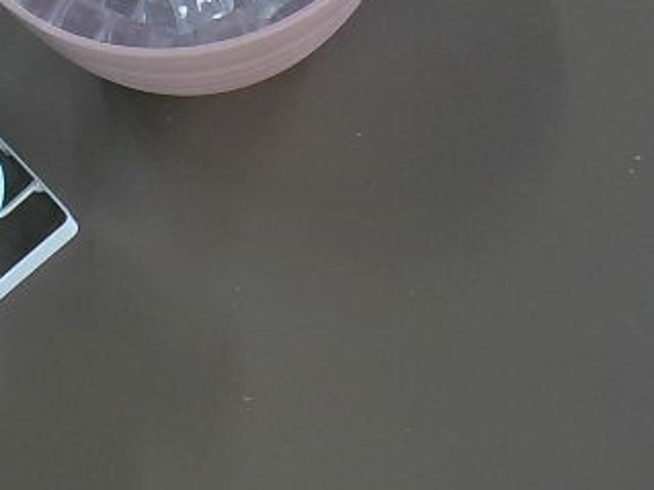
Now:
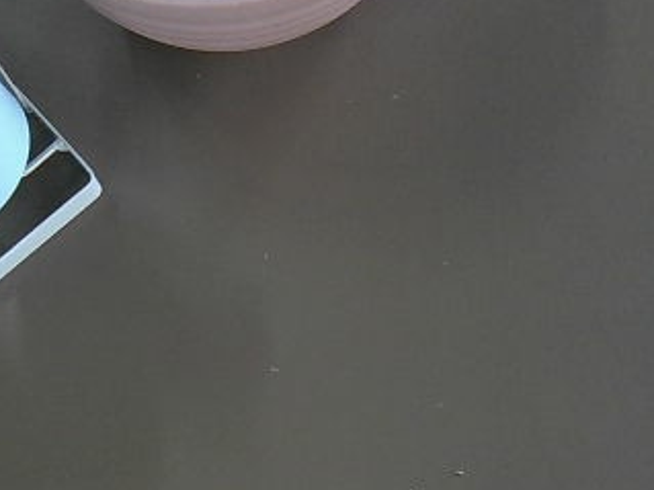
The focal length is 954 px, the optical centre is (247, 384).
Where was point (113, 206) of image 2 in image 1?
[90, 242]
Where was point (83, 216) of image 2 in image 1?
[61, 252]
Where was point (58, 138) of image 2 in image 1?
[34, 179]
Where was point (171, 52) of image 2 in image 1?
[143, 94]
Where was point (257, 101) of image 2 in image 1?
[226, 140]
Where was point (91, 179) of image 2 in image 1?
[67, 217]
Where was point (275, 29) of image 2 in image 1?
[239, 74]
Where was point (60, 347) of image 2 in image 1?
[39, 381]
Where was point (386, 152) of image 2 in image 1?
[351, 187]
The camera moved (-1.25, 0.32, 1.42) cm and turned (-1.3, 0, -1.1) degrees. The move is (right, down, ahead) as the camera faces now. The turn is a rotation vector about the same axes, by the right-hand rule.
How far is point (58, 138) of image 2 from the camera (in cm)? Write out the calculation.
Match in image 1: (34, 179)
Lens distortion: small
With the camera's turn undone = (34, 179) rotated by (1.3, 0, 1.1) degrees = (37, 152)
Parallax in x = 37 − 58 = -21 px
Pixels from centre = 37 − 247 = -210 px
Depth = (focal length × move right − pixels from centre × move ahead) ÷ parallax = (954 × (-1.25) − (-210) × 1.42) ÷ (-21) = (-1192.5 − (-298.2)) ÷ (-21) = -894.3 ÷ (-21) = 42.6 cm
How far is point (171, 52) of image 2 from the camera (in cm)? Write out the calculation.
Match in image 1: (143, 94)
Lens distortion: small
With the camera's turn undone = (143, 94) rotated by (1.3, 0, 1.1) degrees = (148, 68)
Parallax in x = 148 − 171 = -23 px
Pixels from centre = 148 − 247 = -99 px
Depth = (focal length × move right − pixels from centre × move ahead) ÷ parallax = (954 × (-1.25) − (-99) × 1.42) ÷ (-23) = (-1192.5 − (-140.58)) ÷ (-23) = -1051.92 ÷ (-23) = 45.7 cm
